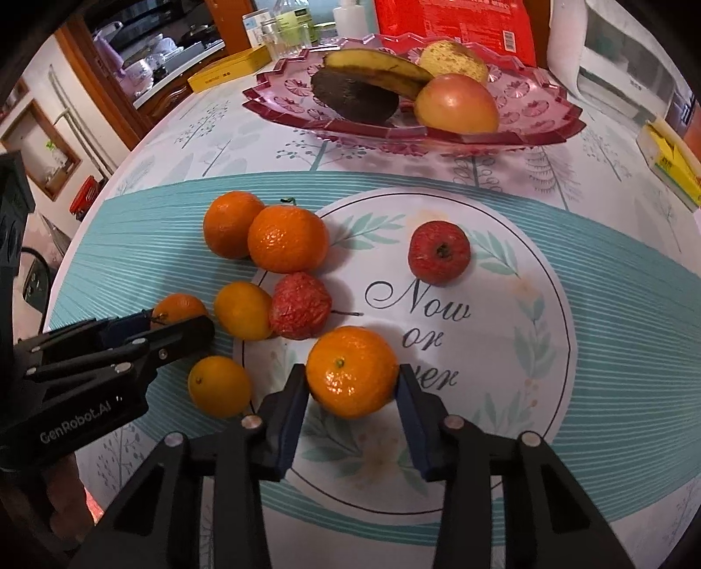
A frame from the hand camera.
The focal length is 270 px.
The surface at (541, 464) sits 0.050 m from the camera.
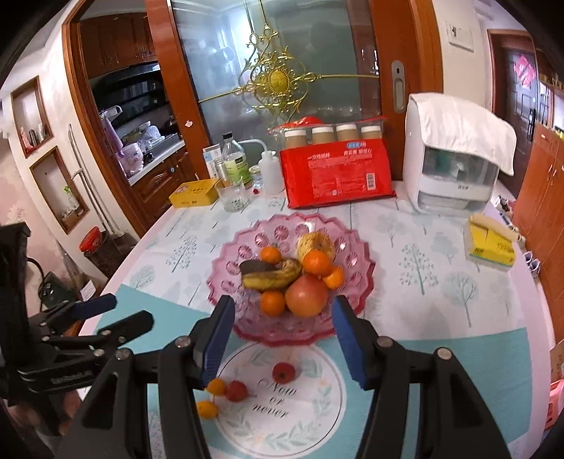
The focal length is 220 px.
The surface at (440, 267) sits 0.355 m from the camera.
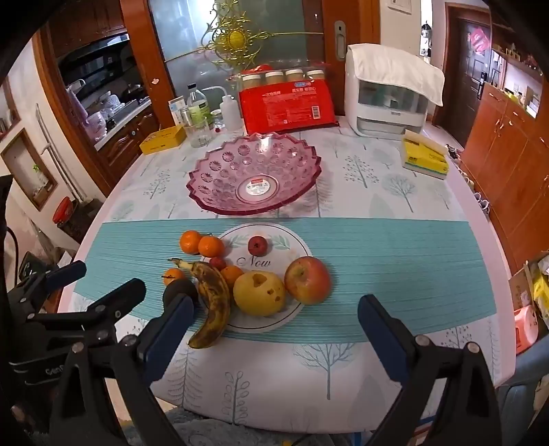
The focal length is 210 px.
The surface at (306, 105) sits 0.541 m from the camera.
